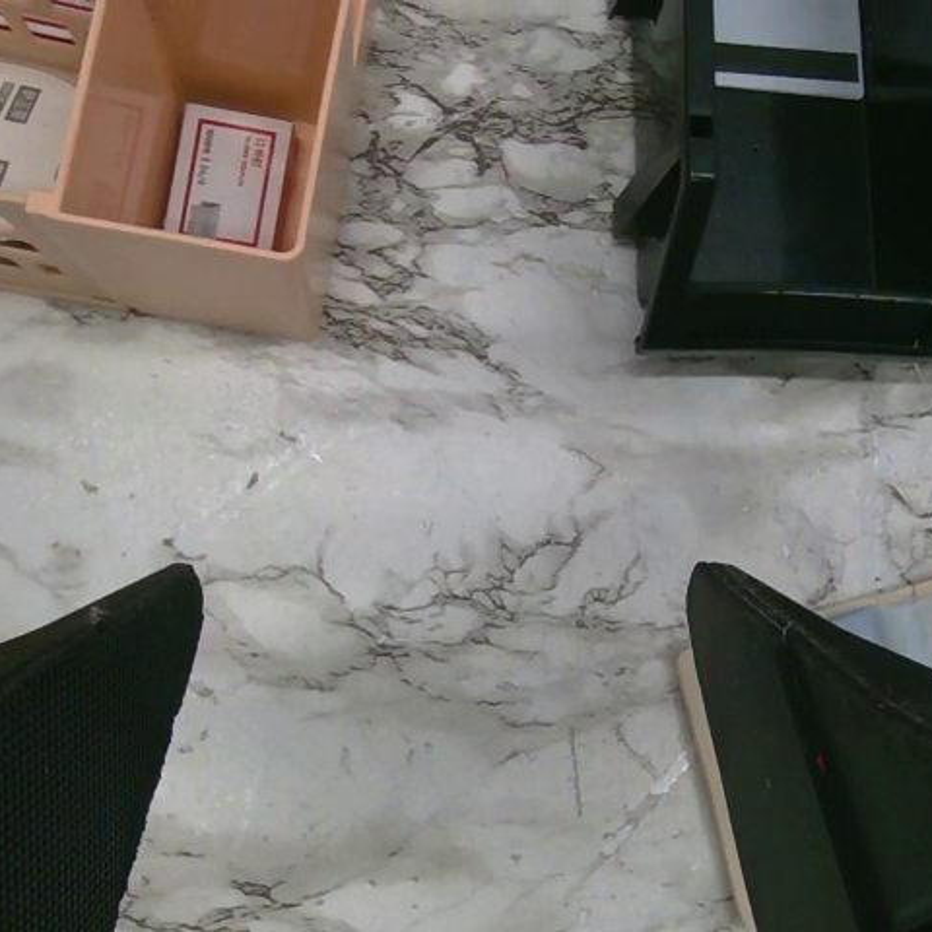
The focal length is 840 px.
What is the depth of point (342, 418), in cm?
30.6
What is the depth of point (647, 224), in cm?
31.2
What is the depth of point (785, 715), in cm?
10.4
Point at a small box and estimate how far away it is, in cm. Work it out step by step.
Position in the image: (233, 144)
Edge pixels: (176, 167), (281, 185)
Size in the image = √((281 − 176)² + (185 − 167)²) = 107 px
Actual size ≈ 3.6 cm
Depth = focal length × actual size / size in the image = 840 × 3.6 / 107 = 28.3 cm
